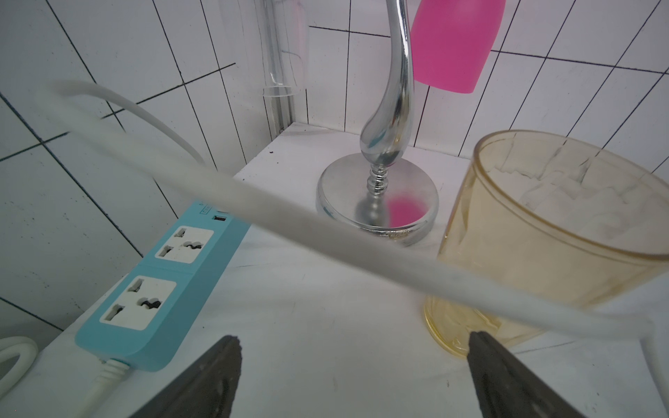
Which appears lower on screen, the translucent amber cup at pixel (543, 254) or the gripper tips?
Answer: the gripper tips
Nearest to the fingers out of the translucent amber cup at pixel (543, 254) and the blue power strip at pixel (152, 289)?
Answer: the translucent amber cup
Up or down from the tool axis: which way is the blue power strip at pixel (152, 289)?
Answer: down
